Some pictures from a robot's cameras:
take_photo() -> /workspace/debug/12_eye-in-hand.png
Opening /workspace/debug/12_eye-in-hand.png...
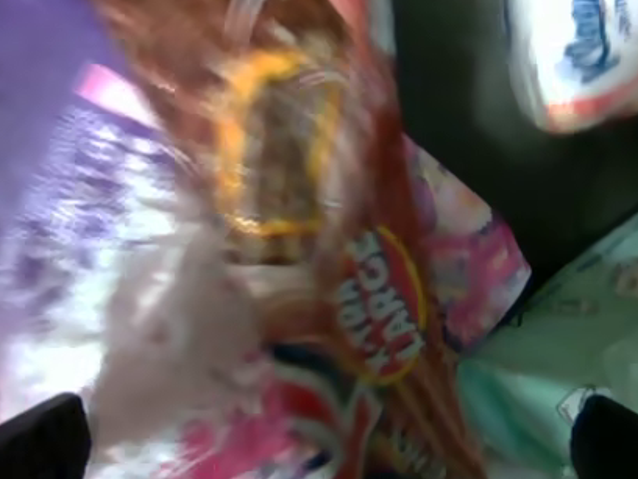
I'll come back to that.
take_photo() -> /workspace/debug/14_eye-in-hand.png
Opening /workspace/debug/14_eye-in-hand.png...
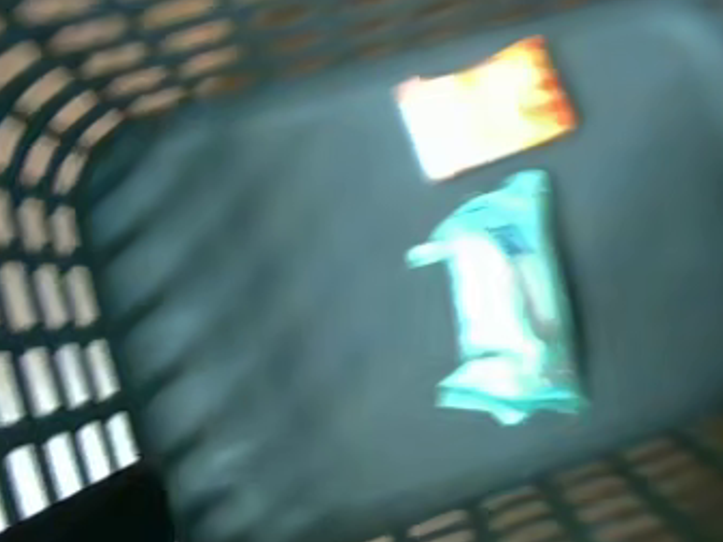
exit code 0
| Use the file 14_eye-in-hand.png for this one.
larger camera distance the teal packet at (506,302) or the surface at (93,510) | The teal packet at (506,302). |
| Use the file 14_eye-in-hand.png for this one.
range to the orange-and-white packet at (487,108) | 14.5 inches. |
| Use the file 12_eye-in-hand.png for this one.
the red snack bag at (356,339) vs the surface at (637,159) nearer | The red snack bag at (356,339). |
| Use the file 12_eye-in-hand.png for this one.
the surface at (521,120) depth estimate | 5.2 inches. |
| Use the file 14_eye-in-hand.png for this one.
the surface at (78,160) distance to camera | 14.0 inches. |
